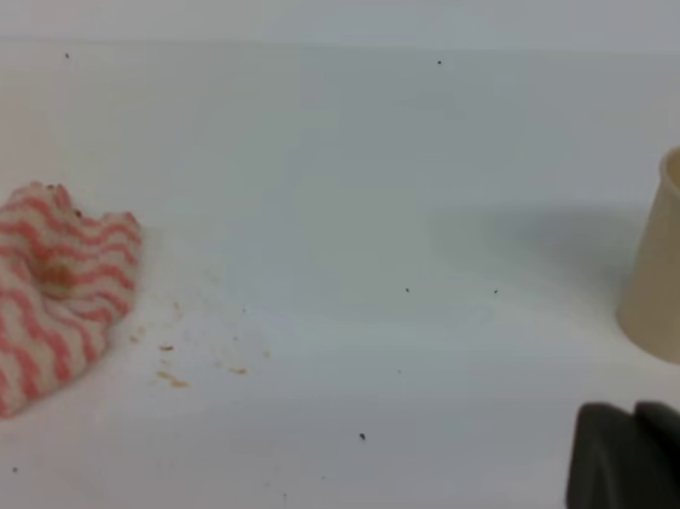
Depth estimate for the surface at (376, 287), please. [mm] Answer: 379 millimeters
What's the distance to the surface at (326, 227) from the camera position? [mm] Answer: 412 millimeters
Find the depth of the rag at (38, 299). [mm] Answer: 301 millimeters
